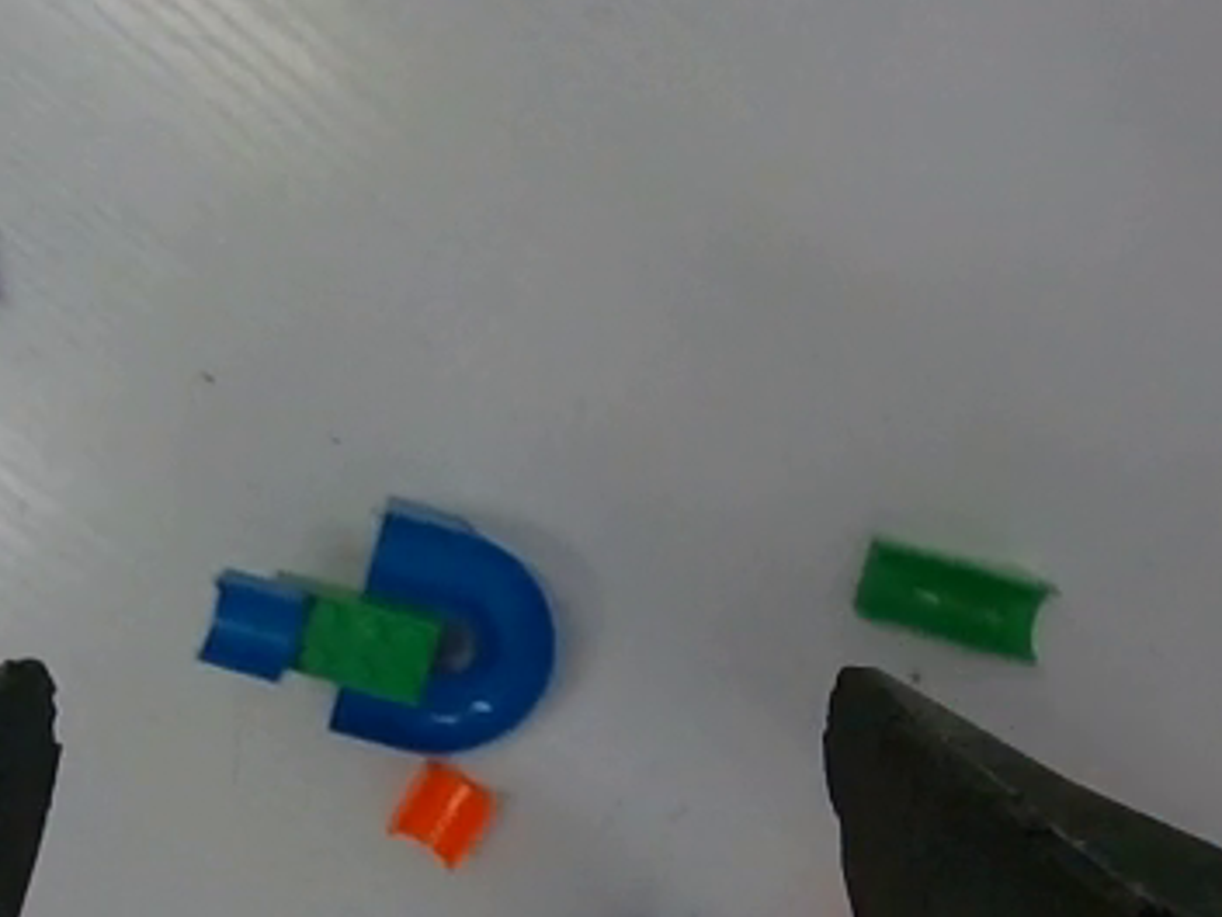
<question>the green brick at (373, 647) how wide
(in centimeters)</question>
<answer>It's about 1.6 cm across.</answer>
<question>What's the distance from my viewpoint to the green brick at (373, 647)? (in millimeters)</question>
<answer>248 mm.</answer>
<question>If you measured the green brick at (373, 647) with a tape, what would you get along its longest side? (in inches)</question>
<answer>around 0.9 in</answer>
